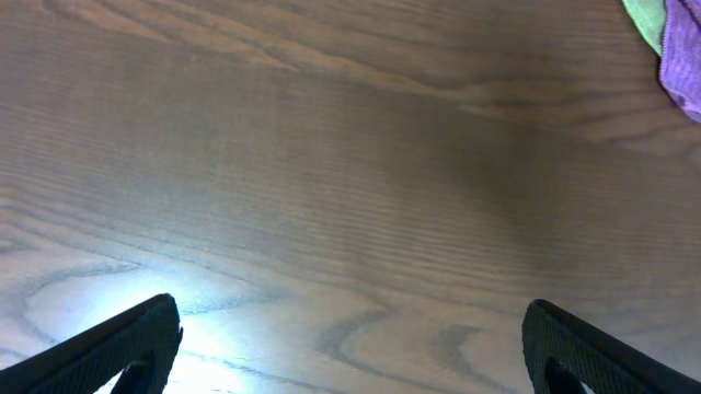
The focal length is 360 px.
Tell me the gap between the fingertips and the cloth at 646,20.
I'd put it at 0.410 metres.
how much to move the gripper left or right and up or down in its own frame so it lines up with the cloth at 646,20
You'd move 0.275 metres right and 0.083 metres up.
